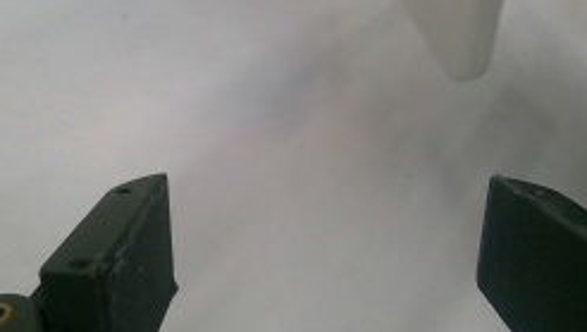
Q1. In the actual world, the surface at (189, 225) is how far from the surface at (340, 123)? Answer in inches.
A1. Just about 3.6 in.

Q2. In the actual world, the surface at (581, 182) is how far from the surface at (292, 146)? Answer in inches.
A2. Just about 7.0 in.

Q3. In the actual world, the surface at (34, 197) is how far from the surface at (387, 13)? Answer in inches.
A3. Just about 8.5 in.

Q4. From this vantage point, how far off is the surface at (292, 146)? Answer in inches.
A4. About 8.6 in.

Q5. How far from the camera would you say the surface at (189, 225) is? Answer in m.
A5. Somewhere near 0.179 m.

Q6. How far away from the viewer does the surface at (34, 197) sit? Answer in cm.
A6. Roughly 16.1 cm.

